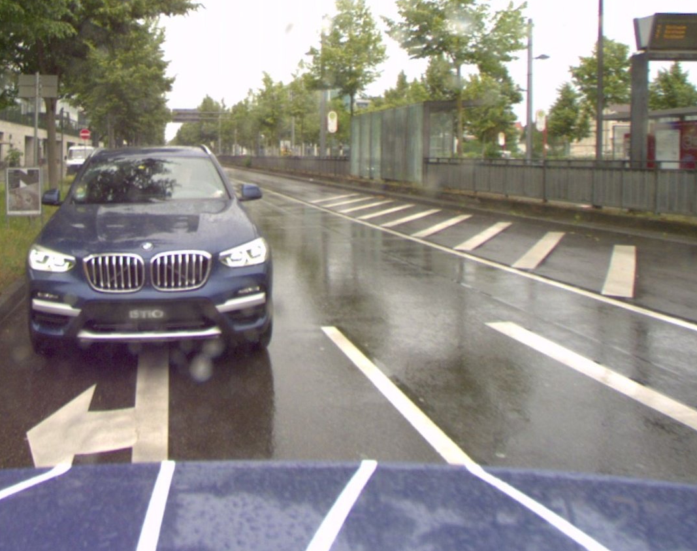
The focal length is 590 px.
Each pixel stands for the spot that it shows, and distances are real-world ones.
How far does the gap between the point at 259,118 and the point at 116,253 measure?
4325cm

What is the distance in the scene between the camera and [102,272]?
3.74 m

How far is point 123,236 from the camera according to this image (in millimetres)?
4420

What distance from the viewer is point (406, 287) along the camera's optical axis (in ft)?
26.2

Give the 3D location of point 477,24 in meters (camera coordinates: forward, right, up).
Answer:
(16.45, 3.20, 6.60)

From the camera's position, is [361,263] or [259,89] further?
[259,89]

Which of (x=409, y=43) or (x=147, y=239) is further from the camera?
(x=409, y=43)

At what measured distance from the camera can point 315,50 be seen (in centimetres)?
2698

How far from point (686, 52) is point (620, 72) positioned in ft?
64.8

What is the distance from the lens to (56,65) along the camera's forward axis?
1378 cm

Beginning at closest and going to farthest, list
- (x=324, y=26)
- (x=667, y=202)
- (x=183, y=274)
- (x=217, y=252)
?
(x=183, y=274), (x=217, y=252), (x=667, y=202), (x=324, y=26)

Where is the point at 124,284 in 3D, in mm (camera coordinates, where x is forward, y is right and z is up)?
(3688, -1450, -92)

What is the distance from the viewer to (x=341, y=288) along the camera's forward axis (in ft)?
25.6

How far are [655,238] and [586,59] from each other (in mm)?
21584

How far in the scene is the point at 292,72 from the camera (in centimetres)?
3607

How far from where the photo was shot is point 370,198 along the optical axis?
21718 millimetres

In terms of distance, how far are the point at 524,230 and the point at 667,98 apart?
1375 inches

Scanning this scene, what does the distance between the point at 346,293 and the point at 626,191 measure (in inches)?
271

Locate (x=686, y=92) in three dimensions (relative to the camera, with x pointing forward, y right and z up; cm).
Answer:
(4213, 1927, 1145)

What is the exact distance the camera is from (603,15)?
1230cm

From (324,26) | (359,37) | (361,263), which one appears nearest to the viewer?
(361,263)

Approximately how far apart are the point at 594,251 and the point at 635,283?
2.55 m

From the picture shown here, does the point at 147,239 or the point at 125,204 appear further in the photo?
the point at 125,204
